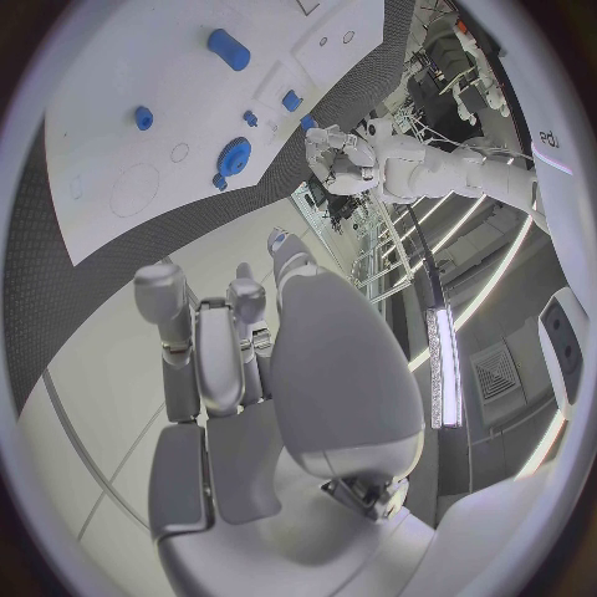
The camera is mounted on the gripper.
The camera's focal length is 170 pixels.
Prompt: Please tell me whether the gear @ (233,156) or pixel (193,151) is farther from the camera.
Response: The gear @ (233,156).

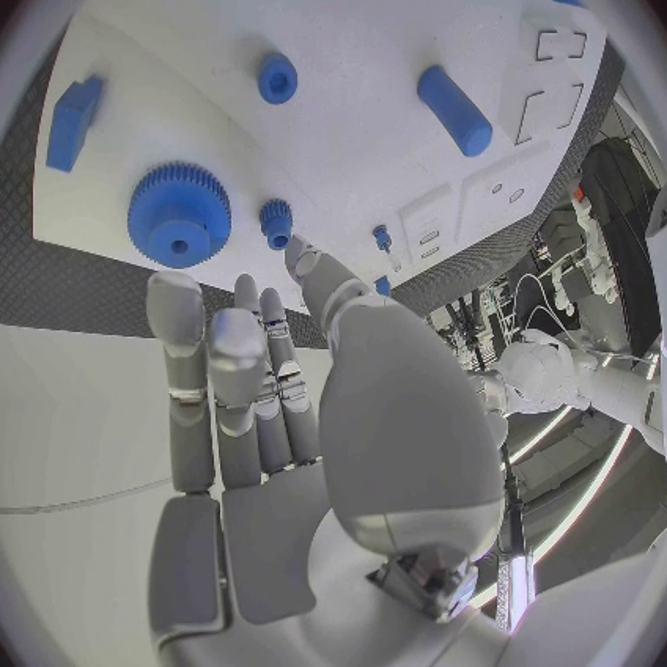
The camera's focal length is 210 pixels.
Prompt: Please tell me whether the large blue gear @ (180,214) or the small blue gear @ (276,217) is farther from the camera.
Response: The small blue gear.

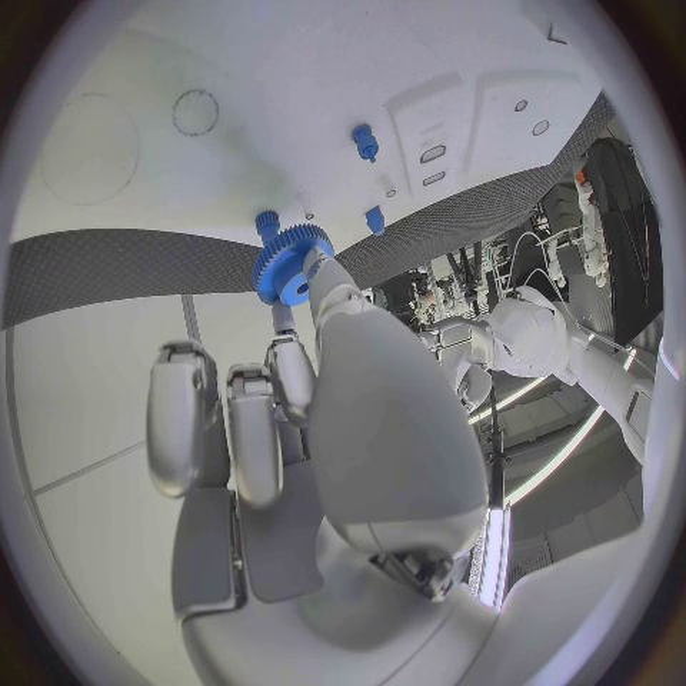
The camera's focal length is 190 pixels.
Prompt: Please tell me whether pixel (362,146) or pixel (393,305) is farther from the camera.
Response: Pixel (393,305).

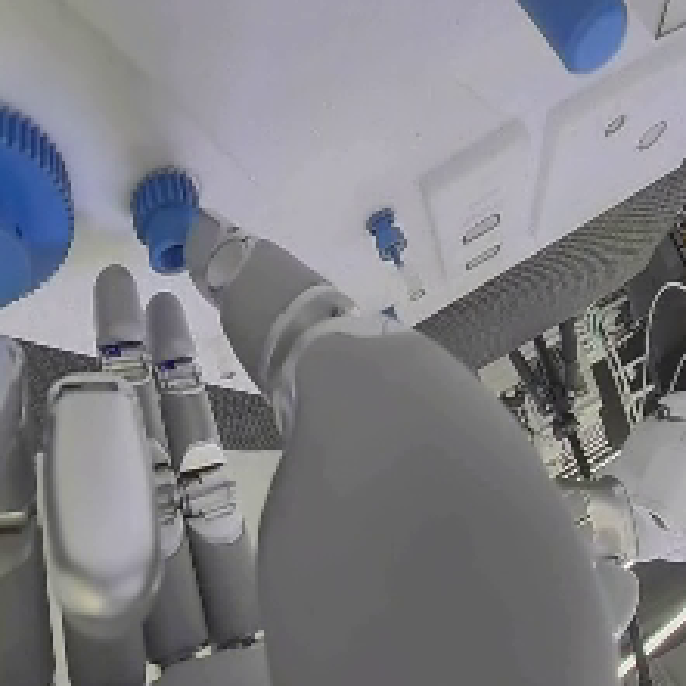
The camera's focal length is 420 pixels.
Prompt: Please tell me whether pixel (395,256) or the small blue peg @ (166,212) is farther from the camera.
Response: Pixel (395,256).

